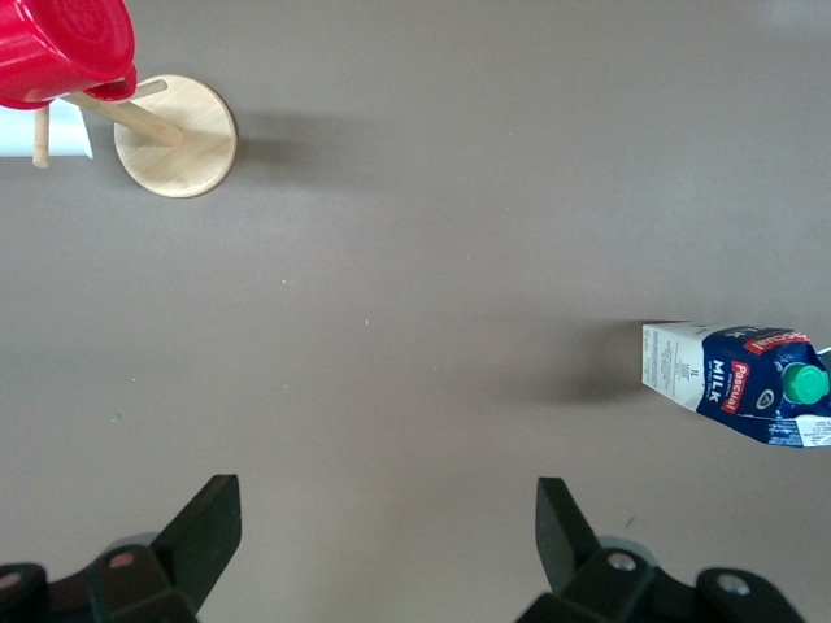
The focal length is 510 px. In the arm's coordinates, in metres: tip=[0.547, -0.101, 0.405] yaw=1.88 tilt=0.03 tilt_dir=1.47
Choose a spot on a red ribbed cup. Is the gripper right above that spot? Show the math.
Red ribbed cup: pixel (65, 44)
Spot straight below the gripper: (400, 335)
Error right in the image ≈ -0.165 m
Error up in the image ≈ 0.194 m
Image right, in the arm's axes = (cos(yaw), sin(yaw)) = (cos(1.88), sin(1.88)) = (-0.304, 0.953)
Image up, in the arm's axes = (-sin(yaw), cos(yaw)) = (-0.953, -0.304)
Move = error right * image right + error up * image up = -0.165 * (-0.304, 0.953) + 0.194 * (-0.953, -0.304) = (-0.135, -0.216) m
New position = tip + move = (0.547, -0.101) + (-0.135, -0.216) = (0.412, -0.317) m
Length of the move = sqrt((-0.135)^2 + (-0.216)^2) = 0.255 m
Lined up (within 0.02 m)? 0.255 >= 0.02, so no
